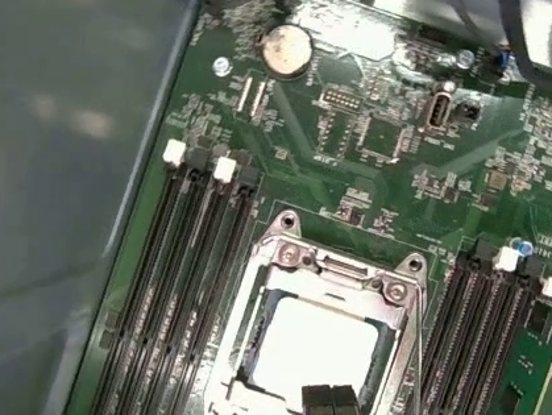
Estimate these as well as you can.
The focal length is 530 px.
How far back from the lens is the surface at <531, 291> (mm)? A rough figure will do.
207 millimetres
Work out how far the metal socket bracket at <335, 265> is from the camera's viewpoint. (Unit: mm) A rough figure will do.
211 millimetres
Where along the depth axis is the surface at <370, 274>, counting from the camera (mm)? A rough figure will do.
211 millimetres
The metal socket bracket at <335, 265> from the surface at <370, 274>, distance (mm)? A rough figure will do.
15 millimetres
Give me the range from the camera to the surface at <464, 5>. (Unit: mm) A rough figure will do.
226 millimetres
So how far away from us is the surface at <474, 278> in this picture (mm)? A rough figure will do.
211 millimetres
